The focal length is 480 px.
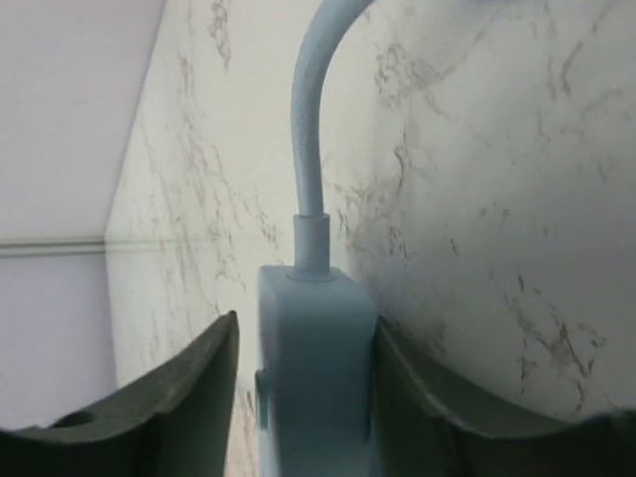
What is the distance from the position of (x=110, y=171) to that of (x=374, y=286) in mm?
613

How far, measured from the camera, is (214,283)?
305 millimetres

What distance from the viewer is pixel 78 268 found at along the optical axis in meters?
0.92

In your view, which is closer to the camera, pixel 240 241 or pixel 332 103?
pixel 332 103

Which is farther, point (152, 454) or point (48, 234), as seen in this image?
point (48, 234)

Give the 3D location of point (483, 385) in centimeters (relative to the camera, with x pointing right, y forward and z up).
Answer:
(3.1, 8.8, -2.7)

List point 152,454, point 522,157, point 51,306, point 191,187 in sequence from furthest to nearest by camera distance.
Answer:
point 51,306 > point 191,187 > point 522,157 > point 152,454

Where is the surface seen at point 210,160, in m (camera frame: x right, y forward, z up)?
(-0.067, 0.301, 0.049)

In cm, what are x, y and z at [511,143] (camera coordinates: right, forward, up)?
(4.3, 10.8, 2.1)

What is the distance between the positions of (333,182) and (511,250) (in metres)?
0.08

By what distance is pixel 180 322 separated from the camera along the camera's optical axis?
39.1 centimetres

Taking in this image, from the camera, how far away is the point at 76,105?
20.09 inches

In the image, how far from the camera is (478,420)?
7.1 centimetres

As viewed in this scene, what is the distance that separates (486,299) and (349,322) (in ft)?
0.11

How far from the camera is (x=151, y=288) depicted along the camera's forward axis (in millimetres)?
504

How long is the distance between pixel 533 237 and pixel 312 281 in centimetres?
5.8

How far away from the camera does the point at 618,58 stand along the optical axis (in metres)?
0.09

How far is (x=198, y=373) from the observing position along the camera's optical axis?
0.11 metres

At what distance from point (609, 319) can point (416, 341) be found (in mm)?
42

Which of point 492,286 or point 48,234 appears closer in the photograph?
point 492,286

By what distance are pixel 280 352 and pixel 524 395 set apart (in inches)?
2.30

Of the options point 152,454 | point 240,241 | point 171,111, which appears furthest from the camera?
point 171,111

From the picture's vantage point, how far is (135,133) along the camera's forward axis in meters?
0.55
